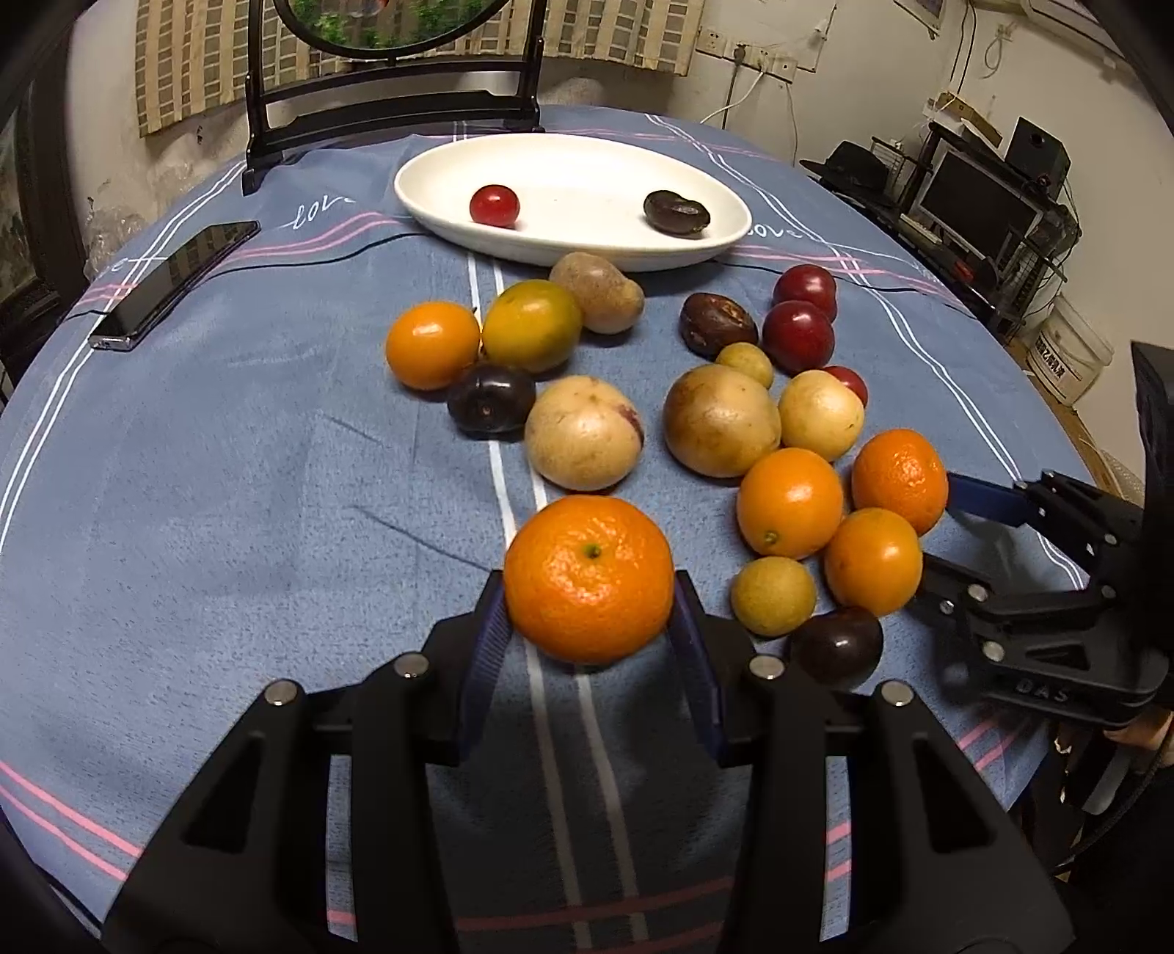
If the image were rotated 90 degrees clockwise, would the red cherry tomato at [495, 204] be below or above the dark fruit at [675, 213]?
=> above
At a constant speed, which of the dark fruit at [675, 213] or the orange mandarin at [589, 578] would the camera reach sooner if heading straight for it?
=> the orange mandarin
